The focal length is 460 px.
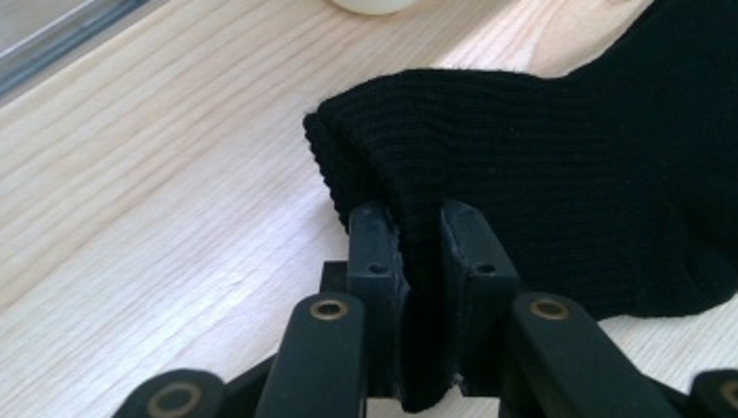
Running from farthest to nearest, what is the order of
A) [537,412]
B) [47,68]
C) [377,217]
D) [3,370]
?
[47,68], [3,370], [377,217], [537,412]

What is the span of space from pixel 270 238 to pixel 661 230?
132mm

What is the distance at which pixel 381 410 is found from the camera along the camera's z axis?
140 mm

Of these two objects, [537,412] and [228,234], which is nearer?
[537,412]

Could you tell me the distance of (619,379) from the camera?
57 mm

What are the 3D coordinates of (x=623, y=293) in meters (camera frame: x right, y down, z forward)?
(0.078, 0.026, 0.139)

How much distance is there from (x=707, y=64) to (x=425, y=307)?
167 mm

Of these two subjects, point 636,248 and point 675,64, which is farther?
point 675,64

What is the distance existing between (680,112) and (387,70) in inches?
4.36

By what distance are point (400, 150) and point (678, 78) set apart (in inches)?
5.54

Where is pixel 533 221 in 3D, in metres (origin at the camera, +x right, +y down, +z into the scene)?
(0.047, 0.004, 0.131)

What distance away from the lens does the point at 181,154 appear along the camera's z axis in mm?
158

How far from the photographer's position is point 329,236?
0.154 m

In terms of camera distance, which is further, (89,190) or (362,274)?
(89,190)

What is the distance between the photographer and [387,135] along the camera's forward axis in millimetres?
98

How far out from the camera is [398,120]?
101 mm

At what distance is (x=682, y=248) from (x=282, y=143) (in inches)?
5.48

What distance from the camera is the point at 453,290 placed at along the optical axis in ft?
0.275

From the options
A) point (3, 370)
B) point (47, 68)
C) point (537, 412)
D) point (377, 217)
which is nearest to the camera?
point (537, 412)

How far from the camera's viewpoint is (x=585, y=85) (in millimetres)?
165

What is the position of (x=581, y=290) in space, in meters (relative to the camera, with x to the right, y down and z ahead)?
(0.062, 0.024, 0.134)

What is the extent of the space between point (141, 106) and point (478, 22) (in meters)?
0.132

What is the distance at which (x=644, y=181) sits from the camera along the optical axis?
6.32 inches
